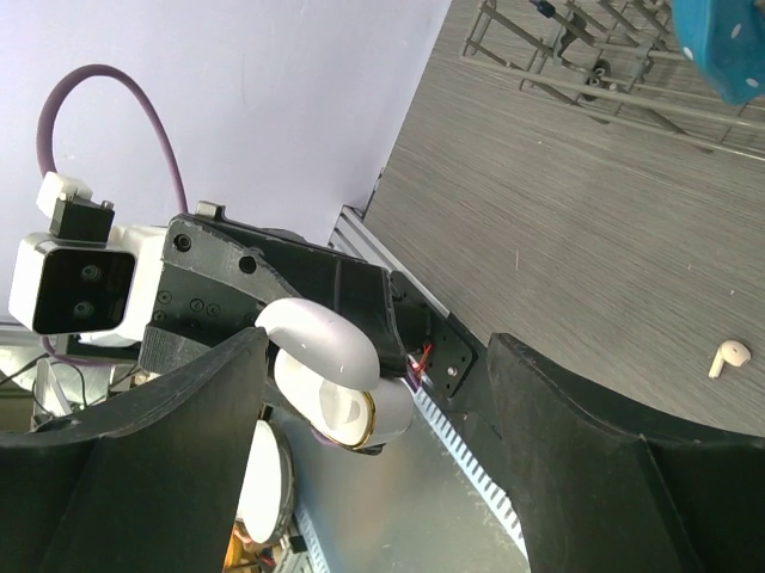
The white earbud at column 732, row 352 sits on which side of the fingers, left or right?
right
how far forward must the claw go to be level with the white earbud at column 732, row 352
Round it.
approximately 0.09 meters
